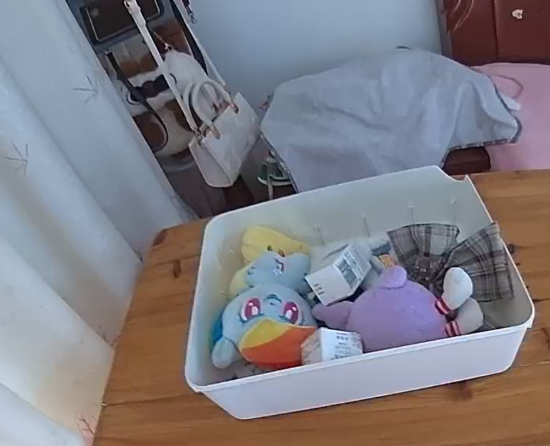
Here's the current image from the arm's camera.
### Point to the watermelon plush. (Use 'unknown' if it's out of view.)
unknown

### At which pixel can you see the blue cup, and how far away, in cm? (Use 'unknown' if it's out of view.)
unknown

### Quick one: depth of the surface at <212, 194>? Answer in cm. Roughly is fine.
Maybe 109 centimetres.

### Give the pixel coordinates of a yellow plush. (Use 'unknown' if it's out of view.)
<265, 241>

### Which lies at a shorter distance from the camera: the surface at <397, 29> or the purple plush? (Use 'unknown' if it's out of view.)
The purple plush is nearer.

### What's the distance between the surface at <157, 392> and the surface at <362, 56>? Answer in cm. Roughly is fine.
roughly 102 centimetres

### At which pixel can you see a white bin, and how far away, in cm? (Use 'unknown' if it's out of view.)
<362, 383>, 36 centimetres

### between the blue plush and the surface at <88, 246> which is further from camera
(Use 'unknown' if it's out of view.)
The surface at <88, 246> sits farther back.

